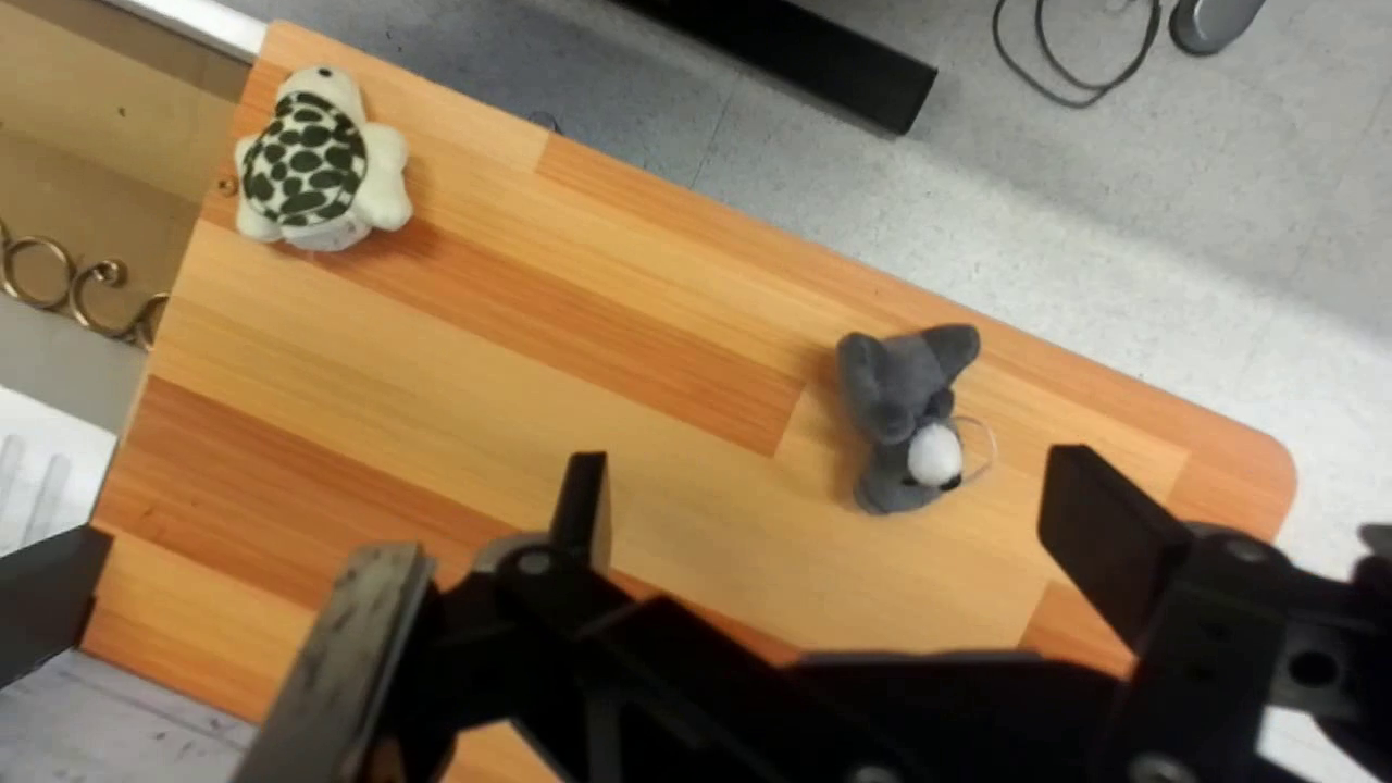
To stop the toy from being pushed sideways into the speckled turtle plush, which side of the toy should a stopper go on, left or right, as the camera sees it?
Left.
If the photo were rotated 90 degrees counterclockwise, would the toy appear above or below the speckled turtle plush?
Above.
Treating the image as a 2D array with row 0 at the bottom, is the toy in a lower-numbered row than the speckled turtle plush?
Yes.
